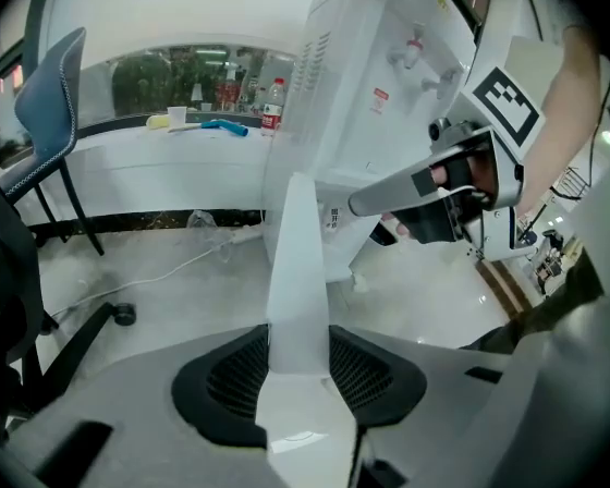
[request] What depth would a depth sensor at the camera report for the door near (332, 106)?
[reply] about 19.7 cm
[request] For this photo, is point (208, 270) or point (422, 132) closer to the camera?
[reply] point (422, 132)
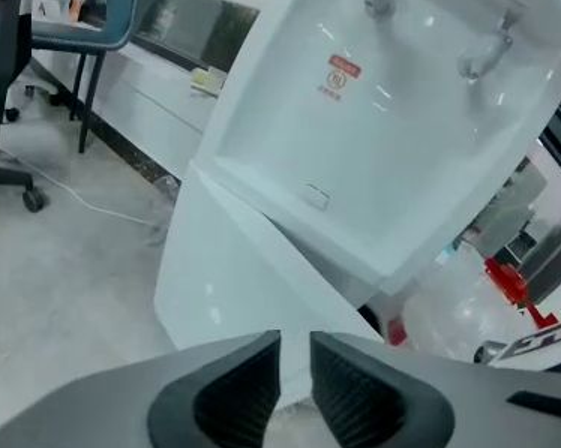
[request] What depth would a depth sensor at the camera report for point (396, 252)?
[reply] about 23.7 cm
[request] For this photo, is point (353, 224) or point (153, 219) closer to the camera?
[reply] point (353, 224)
